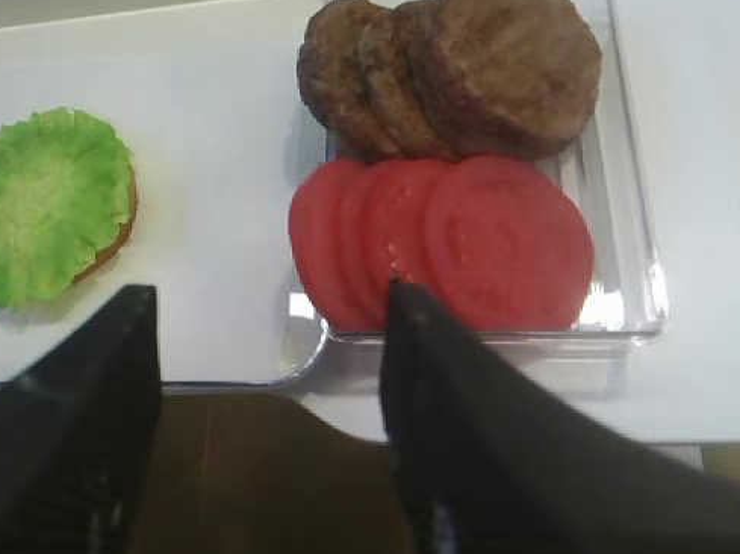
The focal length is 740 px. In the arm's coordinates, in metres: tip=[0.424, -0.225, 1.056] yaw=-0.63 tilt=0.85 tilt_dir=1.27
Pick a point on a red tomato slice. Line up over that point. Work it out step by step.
Red tomato slice: pixel (507, 239)
Spot straight below the gripper: (452, 447)
Offset right in the picture ≈ 0.035 m
Offset up in the picture ≈ 0.083 m
Picture right, in the arm's axes = (cos(yaw), sin(yaw)) = (cos(-0.63), sin(-0.63)) = (0.808, -0.589)
Picture up, in the arm's axes = (-sin(yaw), cos(yaw)) = (0.589, 0.808)
Move = offset right × picture right + offset up × picture up = 0.035 × (0.808, -0.589) + 0.083 × (0.589, 0.808) = (0.077, 0.046) m
Goal = tip + move = (0.424, -0.225) + (0.077, 0.046) = (0.501, -0.179) m
Distance to move = √(0.077² + 0.046²) = 0.090 m
Lined up to begin with (within 0.02 m)? 0.090 ≥ 0.02, so no
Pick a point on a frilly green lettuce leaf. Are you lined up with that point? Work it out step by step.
Frilly green lettuce leaf: pixel (41, 199)
Spot straight below the gripper: (452, 447)
Offset right in the picture ≈ -0.207 m
Offset up in the picture ≈ 0.133 m
Picture right, in the arm's axes = (cos(yaw), sin(yaw)) = (cos(-0.63), sin(-0.63)) = (0.808, -0.589)
Picture up, in the arm's axes = (-sin(yaw), cos(yaw)) = (0.589, 0.808)
Move = offset right × picture right + offset up × picture up = -0.207 × (0.808, -0.589) + 0.133 × (0.589, 0.808) = (-0.089, 0.229) m
Goal = tip + move = (0.424, -0.225) + (-0.089, 0.229) = (0.335, 0.004) m
Distance to move = √((-0.089)² + 0.229²) = 0.246 m
Lined up (within 0.02 m)? 0.246 ≥ 0.02, so no
